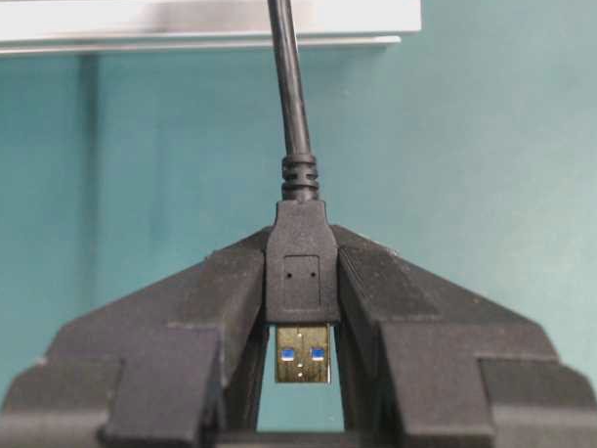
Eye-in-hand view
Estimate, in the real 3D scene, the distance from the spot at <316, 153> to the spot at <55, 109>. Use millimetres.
Roughly 92 mm in a straight line.
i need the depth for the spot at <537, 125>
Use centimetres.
Around 24.2 cm.
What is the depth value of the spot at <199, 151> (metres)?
The depth is 0.219 m.
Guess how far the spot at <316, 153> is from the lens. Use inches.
8.9 in, roughly.
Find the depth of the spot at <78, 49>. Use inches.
I'd estimate 7.7 in.
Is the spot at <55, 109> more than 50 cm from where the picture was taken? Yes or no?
No.
